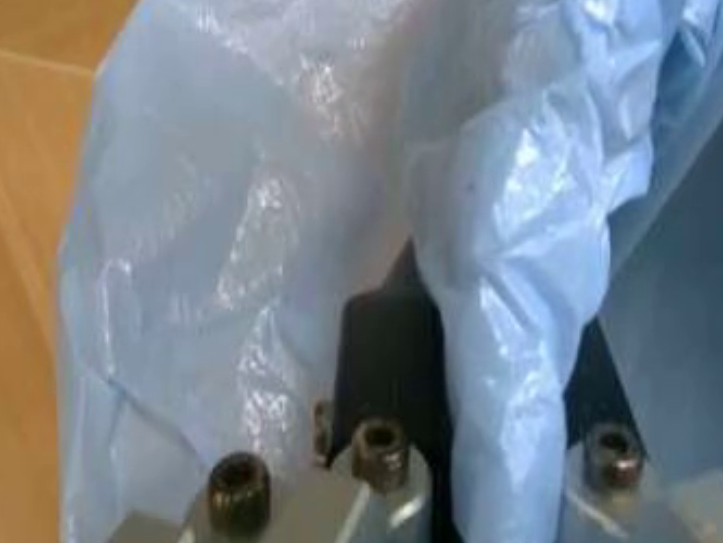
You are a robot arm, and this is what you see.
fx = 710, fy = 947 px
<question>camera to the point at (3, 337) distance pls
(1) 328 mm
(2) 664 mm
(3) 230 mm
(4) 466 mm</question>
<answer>4</answer>
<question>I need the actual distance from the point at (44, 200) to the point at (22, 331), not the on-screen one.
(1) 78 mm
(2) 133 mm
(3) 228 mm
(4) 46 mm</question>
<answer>1</answer>
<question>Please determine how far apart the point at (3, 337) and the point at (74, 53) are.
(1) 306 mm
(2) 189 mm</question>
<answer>2</answer>
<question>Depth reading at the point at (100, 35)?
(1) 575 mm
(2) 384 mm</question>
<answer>1</answer>
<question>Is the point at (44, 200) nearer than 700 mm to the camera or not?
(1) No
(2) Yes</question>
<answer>2</answer>
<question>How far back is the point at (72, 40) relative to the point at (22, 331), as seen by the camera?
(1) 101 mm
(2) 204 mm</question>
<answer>1</answer>
